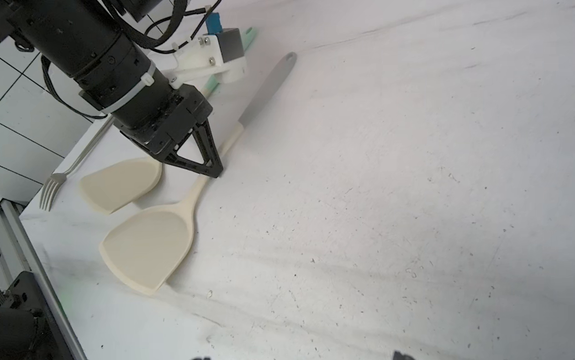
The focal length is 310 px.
The distance from the camera to pixel x=94, y=205 comes out to 371mm.
Out of pixel x=274, y=174 and pixel x=539, y=122, closest to the camera is pixel x=539, y=122.
Pixel x=500, y=286 appears at a camera distance of 208mm.
